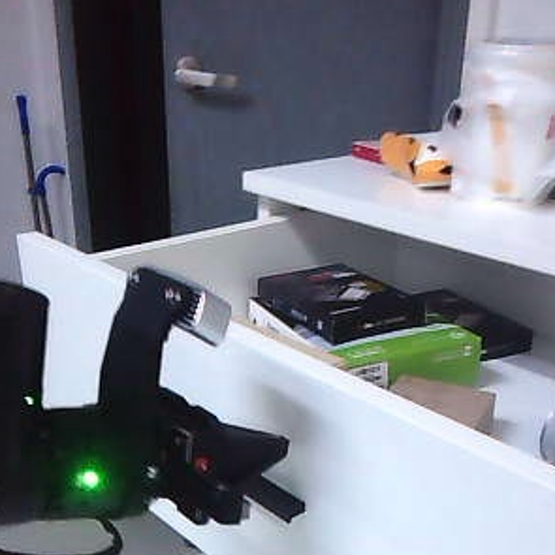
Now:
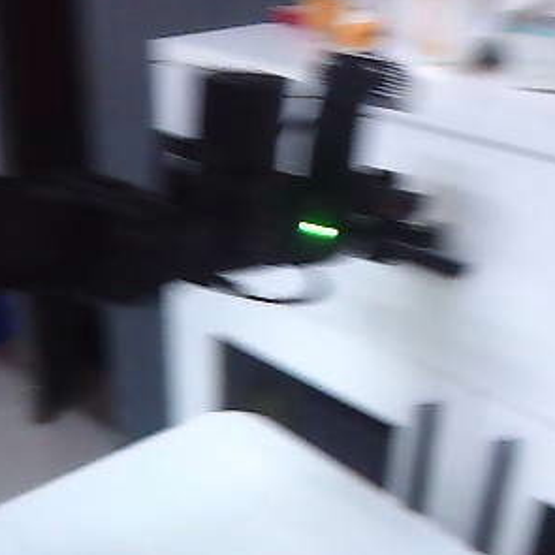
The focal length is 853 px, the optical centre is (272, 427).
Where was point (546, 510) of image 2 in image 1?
out of view
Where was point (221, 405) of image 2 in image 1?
hidden
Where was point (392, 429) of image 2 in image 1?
hidden
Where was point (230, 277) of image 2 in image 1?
moved
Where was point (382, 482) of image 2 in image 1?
out of view
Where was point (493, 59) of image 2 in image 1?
out of view
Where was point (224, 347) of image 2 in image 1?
hidden
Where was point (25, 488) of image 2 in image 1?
out of view
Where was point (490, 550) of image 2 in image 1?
out of view
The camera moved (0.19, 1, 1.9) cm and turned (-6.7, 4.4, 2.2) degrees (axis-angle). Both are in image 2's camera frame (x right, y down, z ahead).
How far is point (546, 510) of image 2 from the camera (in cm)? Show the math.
In image 1: out of view, so can't triangulate
Depth ≈ 70.2 cm
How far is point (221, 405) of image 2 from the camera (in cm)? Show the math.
In image 1: hidden, so can't triangulate
Depth ≈ 97.8 cm
